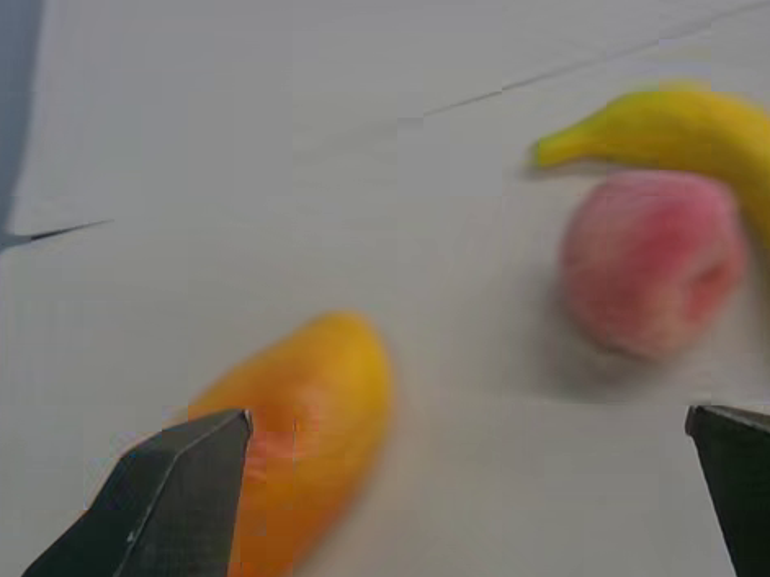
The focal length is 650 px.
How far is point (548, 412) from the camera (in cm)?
20.2
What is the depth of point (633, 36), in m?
0.307
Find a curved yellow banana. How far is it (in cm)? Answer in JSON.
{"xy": [685, 126], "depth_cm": 25.2}
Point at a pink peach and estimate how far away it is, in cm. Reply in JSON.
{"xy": [653, 249], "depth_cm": 19.5}
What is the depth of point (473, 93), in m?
0.307
